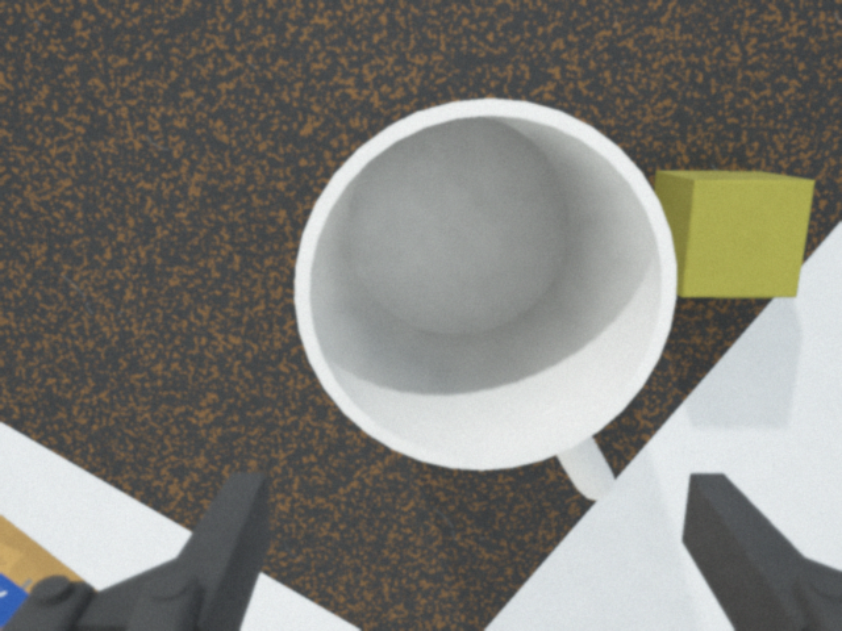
(1) What's the left/right, up/down, in/out move that gets the jaws onto the cube located at (736, 230) (cm)?
Solution: Right 8 cm, up 3 cm, forward 10 cm
(2) Check the distance from my fingertips to the mug located at (487, 288). (in cm)
Solution: Approx. 13 cm
(3) How far ahead, along the approach direction, is the surface at (772, 460) from the gripper fingers (cm)?
Solution: Approx. 13 cm
(4) How far do you have to raise or lower the gripper, in its own frame, to point straight at the surface at (682, 163) (cm)?
Solution: Up 5 cm
(5) Should the TCP slide left or right to align with the surface at (772, 460)?
Solution: Right
(6) How far are the gripper fingertips from the surface at (588, 502) (cm)?
Solution: Approx. 16 cm
